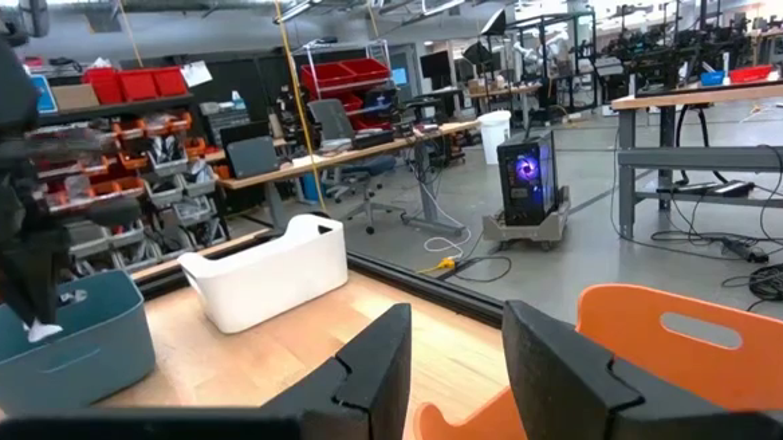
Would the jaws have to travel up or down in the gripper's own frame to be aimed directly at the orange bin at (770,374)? down
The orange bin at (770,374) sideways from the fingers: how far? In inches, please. right 7.8in
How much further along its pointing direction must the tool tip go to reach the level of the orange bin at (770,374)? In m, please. 0.113m
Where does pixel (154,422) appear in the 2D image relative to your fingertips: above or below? below
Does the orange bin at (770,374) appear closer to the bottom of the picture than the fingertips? yes
